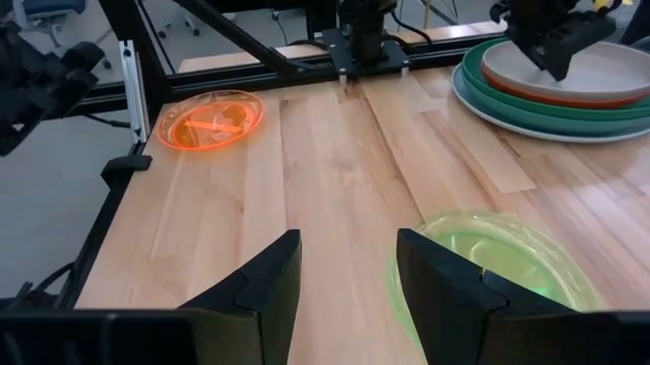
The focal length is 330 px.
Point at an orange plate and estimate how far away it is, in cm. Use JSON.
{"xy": [210, 120], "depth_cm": 48.8}
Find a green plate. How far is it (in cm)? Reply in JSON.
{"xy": [637, 111], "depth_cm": 35.6}
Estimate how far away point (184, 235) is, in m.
0.338
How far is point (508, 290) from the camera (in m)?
0.066
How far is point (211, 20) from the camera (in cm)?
47.1
